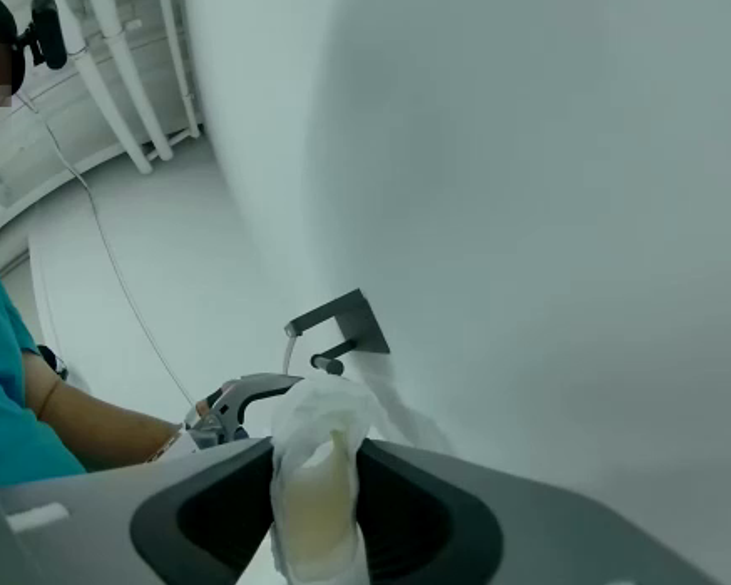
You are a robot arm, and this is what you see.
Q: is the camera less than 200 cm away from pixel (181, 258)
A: Yes
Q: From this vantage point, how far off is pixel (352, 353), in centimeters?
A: 48.2 cm
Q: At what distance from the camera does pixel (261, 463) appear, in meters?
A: 0.078 m
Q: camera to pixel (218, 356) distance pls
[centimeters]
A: 122.7 cm
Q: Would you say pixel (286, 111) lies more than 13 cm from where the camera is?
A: Yes
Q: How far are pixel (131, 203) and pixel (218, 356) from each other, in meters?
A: 1.161 m
